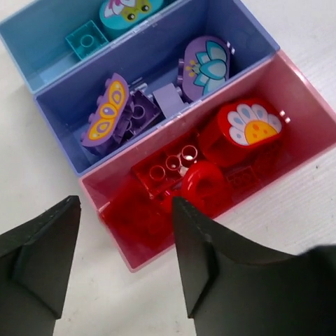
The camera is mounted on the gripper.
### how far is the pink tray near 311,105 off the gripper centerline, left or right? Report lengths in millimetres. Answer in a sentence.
My estimate is 125mm right.

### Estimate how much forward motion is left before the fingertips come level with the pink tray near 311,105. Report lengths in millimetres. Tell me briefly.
67mm ahead.

